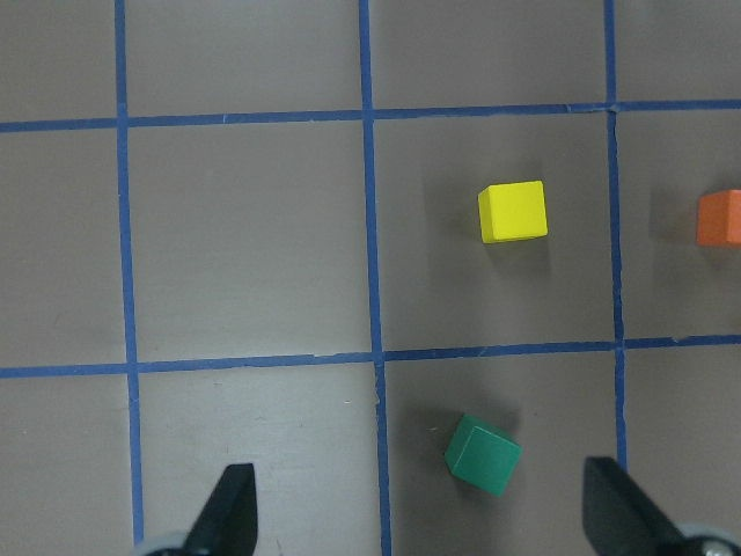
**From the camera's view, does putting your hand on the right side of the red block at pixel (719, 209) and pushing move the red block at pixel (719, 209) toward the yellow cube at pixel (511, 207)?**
yes

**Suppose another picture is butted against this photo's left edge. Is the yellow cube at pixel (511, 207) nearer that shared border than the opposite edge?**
no

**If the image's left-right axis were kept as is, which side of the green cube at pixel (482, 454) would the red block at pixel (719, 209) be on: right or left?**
right

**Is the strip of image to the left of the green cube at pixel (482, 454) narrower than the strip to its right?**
no

